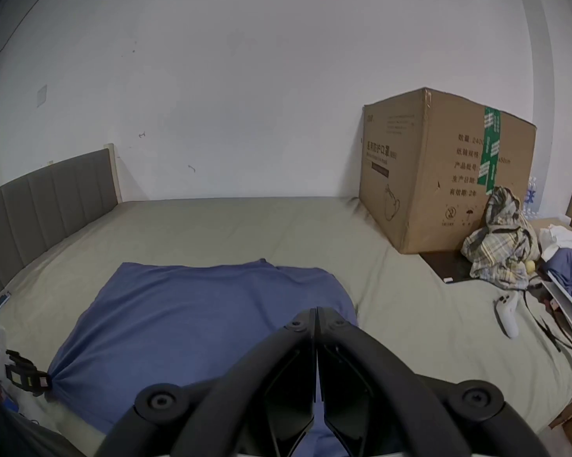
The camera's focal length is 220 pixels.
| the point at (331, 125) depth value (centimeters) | 102.7 |
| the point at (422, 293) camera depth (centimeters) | 45.4 |
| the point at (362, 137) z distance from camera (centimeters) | 104.4 |
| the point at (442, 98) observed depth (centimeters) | 41.5 |
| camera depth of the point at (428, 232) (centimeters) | 58.8 |
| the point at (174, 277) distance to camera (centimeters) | 55.1 |
